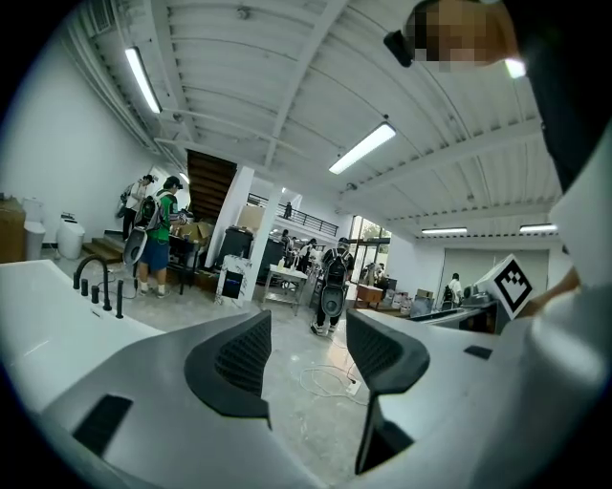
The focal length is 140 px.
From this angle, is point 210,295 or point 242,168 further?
point 242,168

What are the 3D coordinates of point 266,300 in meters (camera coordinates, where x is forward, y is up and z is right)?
(2.894, -1.255, -0.927)

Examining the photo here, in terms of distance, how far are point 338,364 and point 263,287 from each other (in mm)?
2120

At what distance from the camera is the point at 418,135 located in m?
1.296

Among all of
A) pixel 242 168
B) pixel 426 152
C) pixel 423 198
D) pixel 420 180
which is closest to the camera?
pixel 426 152

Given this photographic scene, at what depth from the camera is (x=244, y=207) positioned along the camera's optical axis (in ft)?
14.681

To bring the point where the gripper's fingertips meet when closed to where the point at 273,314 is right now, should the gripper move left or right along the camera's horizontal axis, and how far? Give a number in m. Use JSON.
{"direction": "left", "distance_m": 0.635}

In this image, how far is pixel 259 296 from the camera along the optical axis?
286.4cm

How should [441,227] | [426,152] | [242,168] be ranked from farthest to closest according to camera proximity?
[441,227], [242,168], [426,152]

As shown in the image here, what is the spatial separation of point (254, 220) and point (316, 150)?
2975 millimetres

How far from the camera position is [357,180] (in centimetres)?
276.5

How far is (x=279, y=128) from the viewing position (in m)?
1.682

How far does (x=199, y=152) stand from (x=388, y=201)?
4661mm

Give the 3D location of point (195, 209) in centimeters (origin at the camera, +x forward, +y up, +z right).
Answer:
(366.0, 98.9, -346.6)

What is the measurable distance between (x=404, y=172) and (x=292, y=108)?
1898 mm

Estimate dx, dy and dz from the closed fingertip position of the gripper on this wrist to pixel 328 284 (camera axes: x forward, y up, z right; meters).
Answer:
(1.975, -0.575, 0.273)

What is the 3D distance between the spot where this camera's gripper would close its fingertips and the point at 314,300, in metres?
3.478

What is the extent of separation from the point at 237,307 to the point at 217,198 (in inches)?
123.51

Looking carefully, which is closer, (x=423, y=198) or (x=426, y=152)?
(x=426, y=152)

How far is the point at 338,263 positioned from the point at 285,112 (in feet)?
7.103

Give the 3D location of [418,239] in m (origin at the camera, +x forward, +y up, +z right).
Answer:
(4.717, 0.107, 4.125)

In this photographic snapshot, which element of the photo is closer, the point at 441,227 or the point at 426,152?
the point at 426,152

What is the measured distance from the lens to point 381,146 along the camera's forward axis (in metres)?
1.746

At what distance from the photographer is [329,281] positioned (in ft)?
6.925

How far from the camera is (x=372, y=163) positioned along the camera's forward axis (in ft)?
7.074

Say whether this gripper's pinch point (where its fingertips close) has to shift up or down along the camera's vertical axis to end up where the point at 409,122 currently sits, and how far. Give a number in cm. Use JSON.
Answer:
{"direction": "up", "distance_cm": 146.6}

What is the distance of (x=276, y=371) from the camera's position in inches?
43.27
